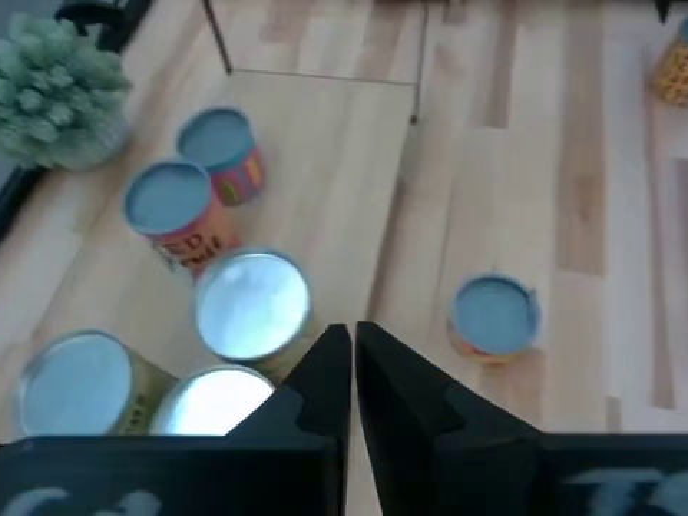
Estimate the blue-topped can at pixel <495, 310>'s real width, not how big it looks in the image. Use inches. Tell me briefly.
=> Approximately 2.5 inches.
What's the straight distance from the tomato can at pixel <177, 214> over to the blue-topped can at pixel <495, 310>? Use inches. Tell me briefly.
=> ~9.8 inches
